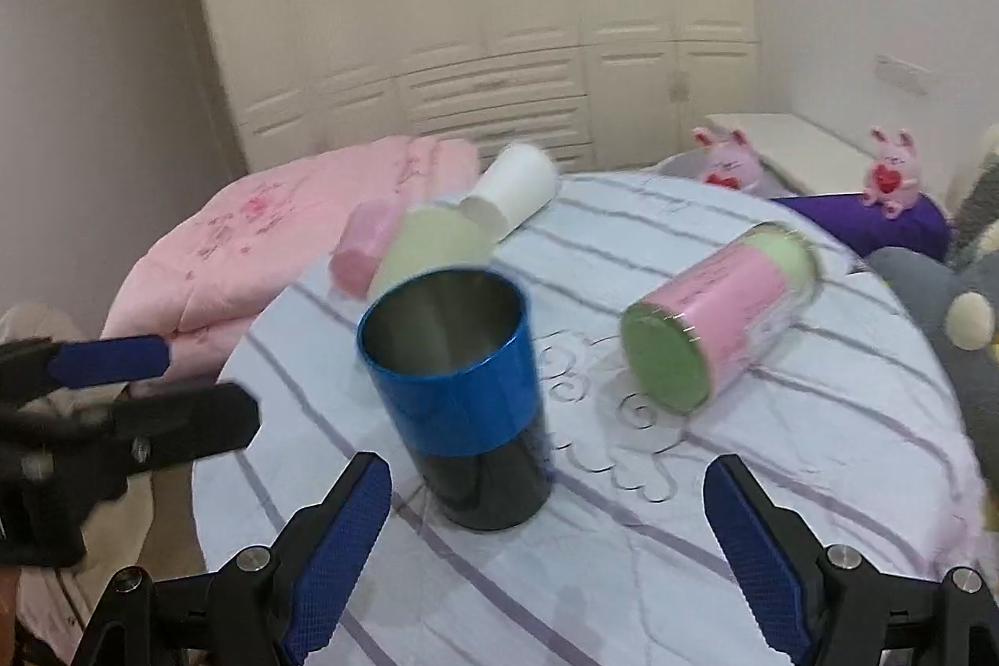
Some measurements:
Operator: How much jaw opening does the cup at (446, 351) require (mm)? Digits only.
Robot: 54
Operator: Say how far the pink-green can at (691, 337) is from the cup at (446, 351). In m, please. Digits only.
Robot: 0.111
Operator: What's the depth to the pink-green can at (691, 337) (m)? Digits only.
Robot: 0.219
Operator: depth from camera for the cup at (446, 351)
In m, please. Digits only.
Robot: 0.194
